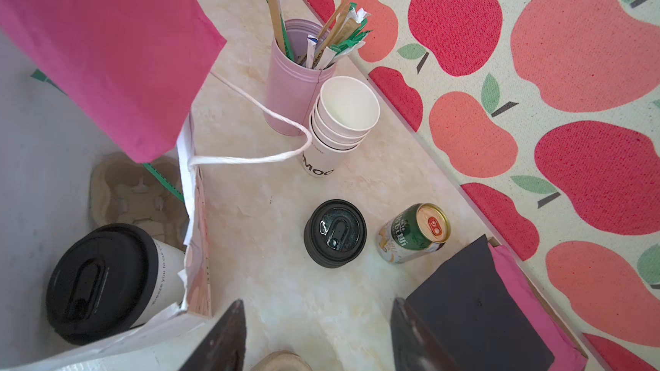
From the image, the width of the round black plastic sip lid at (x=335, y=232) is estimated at 96 mm.
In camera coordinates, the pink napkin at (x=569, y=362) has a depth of 389 mm.
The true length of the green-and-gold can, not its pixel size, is 115 mm.
